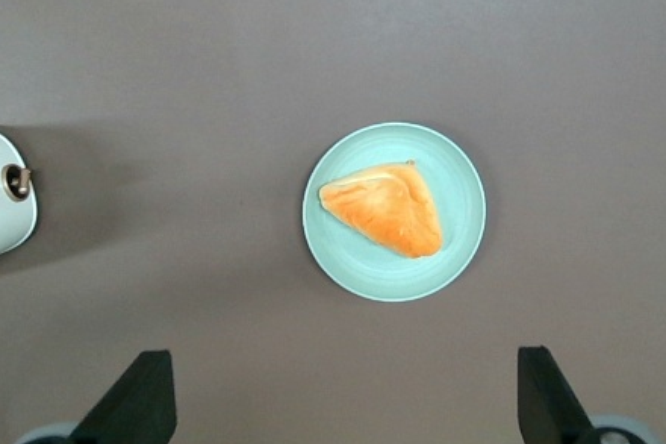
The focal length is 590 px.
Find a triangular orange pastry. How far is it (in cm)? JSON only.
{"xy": [383, 206], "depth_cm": 61.4}
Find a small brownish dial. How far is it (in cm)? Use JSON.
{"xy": [18, 182], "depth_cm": 59.0}
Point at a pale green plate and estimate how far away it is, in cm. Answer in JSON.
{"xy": [462, 200], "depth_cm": 65.2}
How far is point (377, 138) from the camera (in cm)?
64.1
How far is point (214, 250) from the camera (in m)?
0.65
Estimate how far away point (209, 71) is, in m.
0.63
